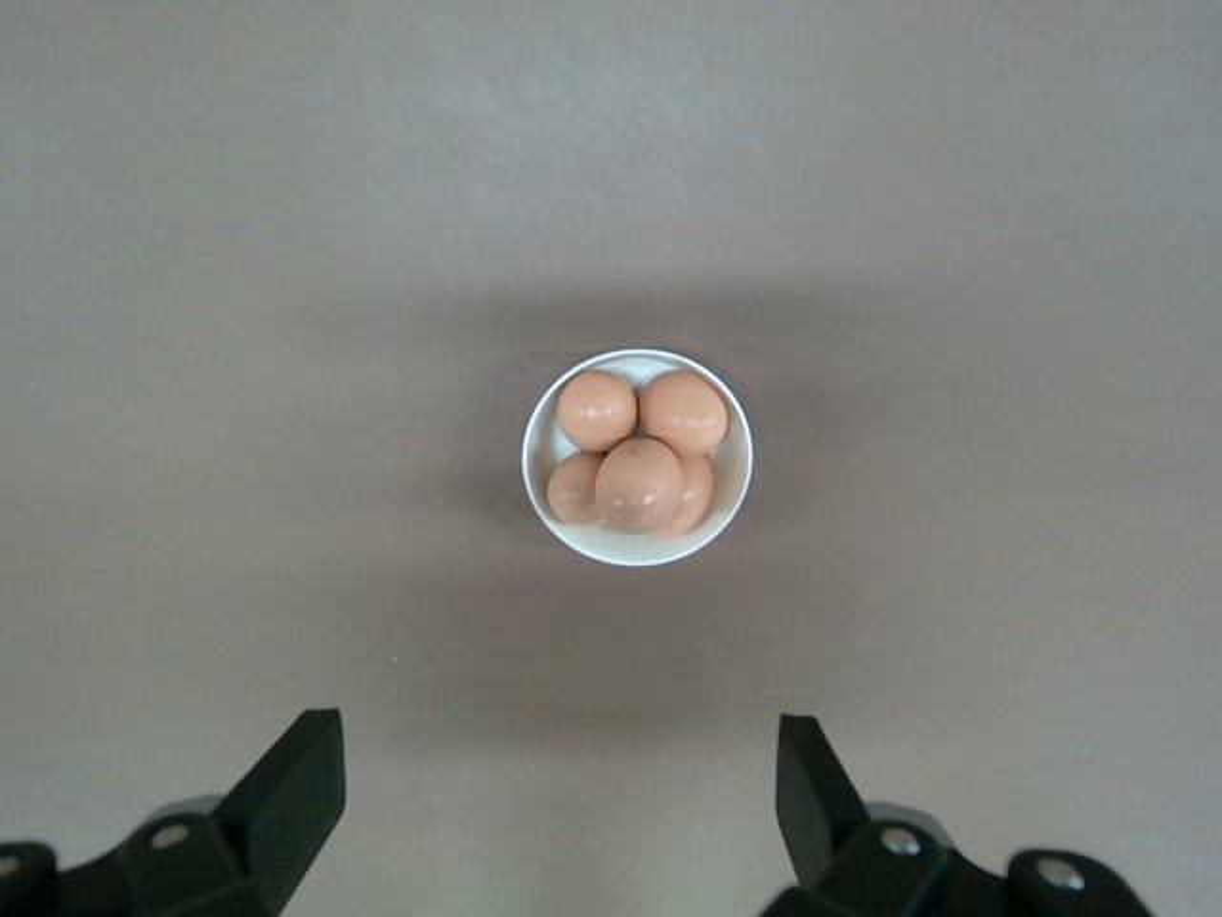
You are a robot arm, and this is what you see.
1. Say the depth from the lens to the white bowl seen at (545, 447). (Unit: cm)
40.2 cm
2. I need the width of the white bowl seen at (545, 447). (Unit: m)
0.122 m
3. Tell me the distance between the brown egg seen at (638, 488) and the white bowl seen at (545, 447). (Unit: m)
0.063 m
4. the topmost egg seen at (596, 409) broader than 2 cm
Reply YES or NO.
YES
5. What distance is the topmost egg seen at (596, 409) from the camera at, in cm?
37.2 cm
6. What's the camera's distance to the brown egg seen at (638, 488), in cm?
37.0 cm
